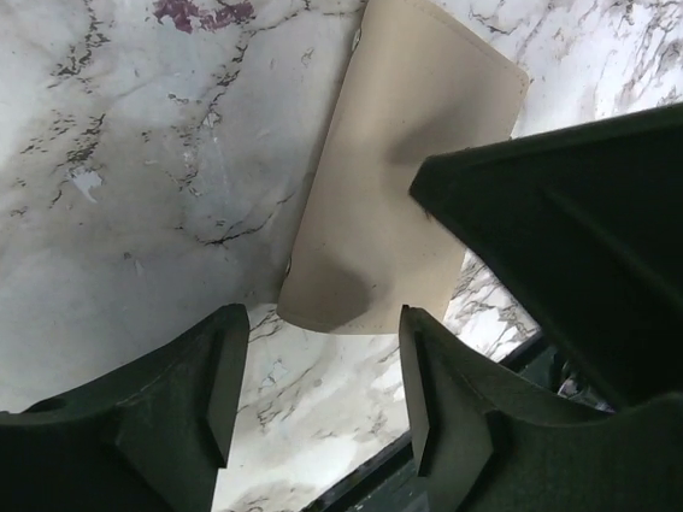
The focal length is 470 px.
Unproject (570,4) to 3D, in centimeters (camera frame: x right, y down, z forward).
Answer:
(10.0, -11.0, 20.3)

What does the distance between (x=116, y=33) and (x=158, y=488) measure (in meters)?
0.095

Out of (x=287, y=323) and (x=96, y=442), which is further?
(x=287, y=323)

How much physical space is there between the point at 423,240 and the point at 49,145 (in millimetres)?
116

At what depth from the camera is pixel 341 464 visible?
0.226 metres

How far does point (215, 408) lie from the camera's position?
0.109 meters

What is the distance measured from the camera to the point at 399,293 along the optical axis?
0.565 ft

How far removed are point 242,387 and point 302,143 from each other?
0.289 feet

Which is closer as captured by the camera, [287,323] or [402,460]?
[287,323]

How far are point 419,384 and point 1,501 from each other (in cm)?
8.4

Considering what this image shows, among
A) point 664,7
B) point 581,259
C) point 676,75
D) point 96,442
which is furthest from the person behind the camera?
point 676,75

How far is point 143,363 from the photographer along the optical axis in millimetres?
96

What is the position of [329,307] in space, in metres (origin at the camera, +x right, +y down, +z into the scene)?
(-0.004, 0.017, 0.159)

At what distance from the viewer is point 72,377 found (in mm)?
129

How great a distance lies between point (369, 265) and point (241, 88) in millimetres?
68

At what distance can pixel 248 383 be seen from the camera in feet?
0.558

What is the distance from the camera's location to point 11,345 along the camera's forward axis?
0.382 feet

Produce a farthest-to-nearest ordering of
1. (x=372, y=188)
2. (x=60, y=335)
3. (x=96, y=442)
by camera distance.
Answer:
(x=372, y=188) > (x=60, y=335) > (x=96, y=442)

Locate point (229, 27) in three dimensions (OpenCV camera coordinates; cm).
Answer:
(-2.9, -5.9, 12.1)

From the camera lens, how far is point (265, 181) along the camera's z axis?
14.4 cm

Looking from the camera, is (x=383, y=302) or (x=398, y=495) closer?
(x=383, y=302)

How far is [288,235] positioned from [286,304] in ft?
0.078

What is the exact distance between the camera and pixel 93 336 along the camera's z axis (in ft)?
0.421
